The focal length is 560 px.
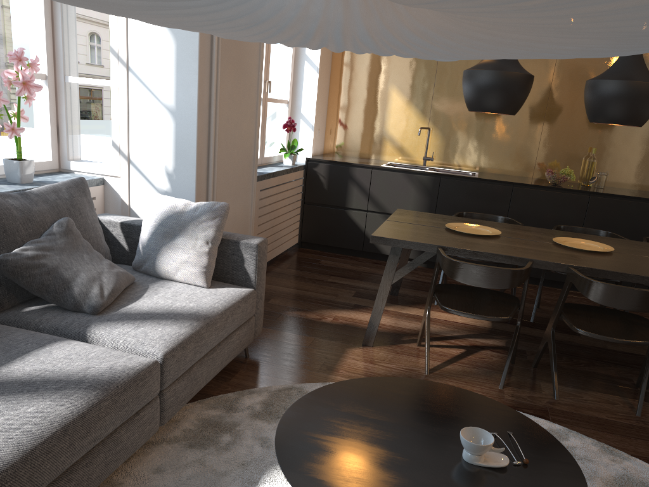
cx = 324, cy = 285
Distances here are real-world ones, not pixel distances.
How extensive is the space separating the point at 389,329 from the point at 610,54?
2990mm

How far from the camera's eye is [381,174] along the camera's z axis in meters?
5.16

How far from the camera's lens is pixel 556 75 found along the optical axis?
520 centimetres

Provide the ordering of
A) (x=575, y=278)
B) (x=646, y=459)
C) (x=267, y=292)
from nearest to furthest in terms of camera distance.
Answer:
(x=646, y=459) → (x=575, y=278) → (x=267, y=292)

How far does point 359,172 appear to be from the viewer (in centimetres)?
521

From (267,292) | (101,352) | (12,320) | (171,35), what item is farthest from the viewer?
(267,292)

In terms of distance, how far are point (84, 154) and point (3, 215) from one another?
4659 centimetres

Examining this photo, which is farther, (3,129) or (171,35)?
(3,129)

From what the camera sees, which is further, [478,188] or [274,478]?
[478,188]

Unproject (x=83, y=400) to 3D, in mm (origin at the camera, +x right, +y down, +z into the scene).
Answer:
(-752, 358, 1748)

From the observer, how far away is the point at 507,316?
116 inches

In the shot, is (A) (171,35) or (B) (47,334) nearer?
(B) (47,334)

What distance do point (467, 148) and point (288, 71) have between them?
8.50 m

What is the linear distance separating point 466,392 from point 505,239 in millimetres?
1814

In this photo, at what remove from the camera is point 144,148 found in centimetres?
337

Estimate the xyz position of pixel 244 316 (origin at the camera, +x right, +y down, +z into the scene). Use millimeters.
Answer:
(-404, 158, 2850)

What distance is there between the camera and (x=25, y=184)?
9.91 ft

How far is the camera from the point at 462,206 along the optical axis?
5.05 m

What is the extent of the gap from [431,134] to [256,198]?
2.24 m

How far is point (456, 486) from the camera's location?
1415 mm

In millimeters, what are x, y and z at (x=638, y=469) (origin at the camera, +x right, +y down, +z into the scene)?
(1340, 784, 2392)

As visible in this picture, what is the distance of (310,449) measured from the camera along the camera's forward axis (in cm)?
150

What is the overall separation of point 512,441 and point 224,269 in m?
1.82
